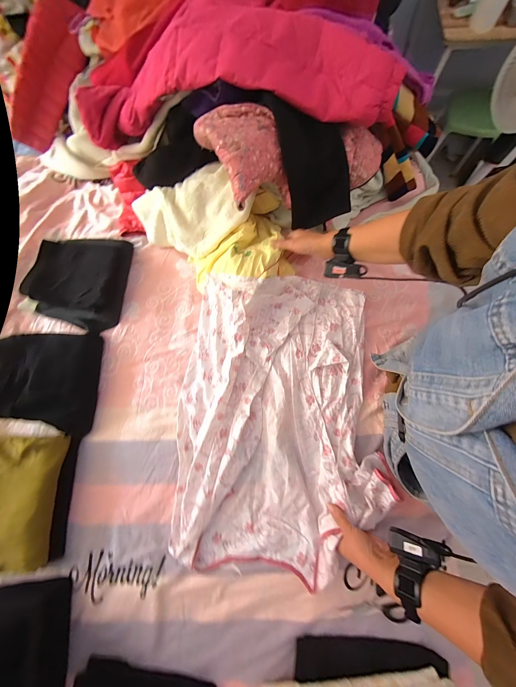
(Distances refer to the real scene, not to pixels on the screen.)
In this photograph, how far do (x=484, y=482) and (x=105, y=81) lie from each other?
99.1 cm

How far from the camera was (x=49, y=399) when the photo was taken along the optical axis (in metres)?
0.571

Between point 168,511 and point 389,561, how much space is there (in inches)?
16.50

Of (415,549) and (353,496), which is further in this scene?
(353,496)

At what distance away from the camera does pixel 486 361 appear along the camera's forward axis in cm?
22.8

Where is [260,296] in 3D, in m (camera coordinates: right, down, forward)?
(0.005, -0.108, 0.577)

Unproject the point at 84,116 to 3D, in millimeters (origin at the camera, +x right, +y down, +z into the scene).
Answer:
(-415, -543, 603)

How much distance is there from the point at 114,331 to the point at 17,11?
1.034m

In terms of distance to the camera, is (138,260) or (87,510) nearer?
(87,510)

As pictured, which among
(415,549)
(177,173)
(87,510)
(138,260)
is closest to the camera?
(415,549)

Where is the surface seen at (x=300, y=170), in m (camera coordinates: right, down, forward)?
(0.094, -0.388, 0.568)

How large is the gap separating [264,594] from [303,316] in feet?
1.872

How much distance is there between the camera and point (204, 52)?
45.6 cm

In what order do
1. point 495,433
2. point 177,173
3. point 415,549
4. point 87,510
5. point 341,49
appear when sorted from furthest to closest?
point 177,173
point 87,510
point 341,49
point 415,549
point 495,433

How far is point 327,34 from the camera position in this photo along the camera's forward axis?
0.473 metres

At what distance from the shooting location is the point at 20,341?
1.930ft

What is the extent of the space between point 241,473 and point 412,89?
0.933 metres

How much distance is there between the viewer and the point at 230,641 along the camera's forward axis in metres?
0.478

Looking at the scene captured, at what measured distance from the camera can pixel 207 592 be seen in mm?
506

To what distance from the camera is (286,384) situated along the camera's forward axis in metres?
0.593

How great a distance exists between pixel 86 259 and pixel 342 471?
30.43 inches

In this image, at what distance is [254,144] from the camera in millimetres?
480

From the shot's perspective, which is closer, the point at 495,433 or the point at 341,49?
the point at 495,433
